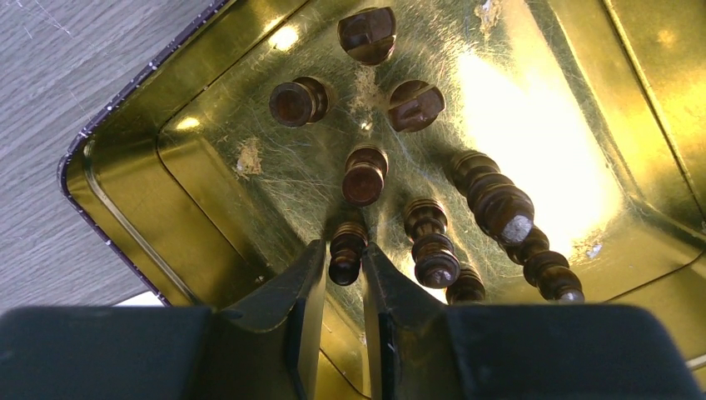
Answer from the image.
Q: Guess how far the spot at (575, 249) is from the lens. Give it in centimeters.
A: About 15.0 centimeters from the camera.
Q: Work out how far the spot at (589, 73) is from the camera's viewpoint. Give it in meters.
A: Around 0.127 meters.
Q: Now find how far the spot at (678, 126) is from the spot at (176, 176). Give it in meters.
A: My estimate is 0.191 meters.
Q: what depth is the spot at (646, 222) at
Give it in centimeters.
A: I'd say 14.3 centimeters.
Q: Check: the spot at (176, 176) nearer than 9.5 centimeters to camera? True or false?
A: false
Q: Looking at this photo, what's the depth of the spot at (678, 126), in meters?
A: I'd estimate 0.123 meters.
